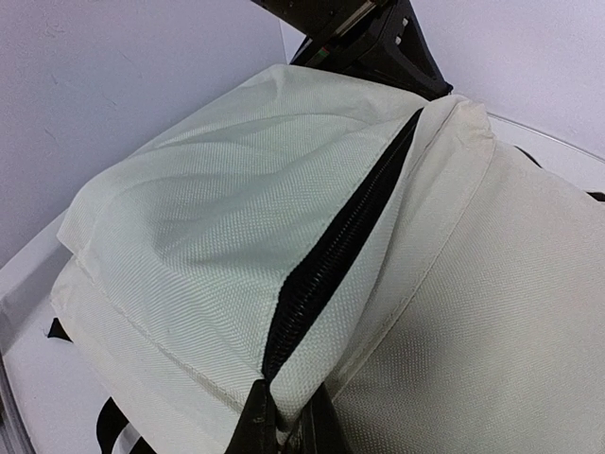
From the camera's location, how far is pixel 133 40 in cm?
42.5

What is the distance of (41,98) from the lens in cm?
35.1

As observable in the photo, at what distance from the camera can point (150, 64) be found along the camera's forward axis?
468 millimetres

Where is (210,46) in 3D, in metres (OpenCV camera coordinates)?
(-0.162, -0.343, 0.540)

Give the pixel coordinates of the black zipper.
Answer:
(331, 251)

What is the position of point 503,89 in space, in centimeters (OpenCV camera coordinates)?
(34.2, -22.7, 42.9)

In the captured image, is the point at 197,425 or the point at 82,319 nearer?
the point at 197,425

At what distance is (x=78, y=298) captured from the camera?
0.533 feet

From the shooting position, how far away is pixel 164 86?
0.507 meters

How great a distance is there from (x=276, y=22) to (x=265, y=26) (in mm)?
35

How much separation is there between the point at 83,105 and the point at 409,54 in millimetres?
466

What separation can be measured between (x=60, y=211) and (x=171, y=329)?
0.474m

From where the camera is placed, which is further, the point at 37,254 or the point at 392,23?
the point at 37,254

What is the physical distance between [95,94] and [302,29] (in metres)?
0.407

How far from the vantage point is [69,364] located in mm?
249

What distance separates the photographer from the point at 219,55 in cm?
56.5

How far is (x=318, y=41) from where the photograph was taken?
0.585 feet

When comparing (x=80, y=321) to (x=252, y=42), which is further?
(x=252, y=42)
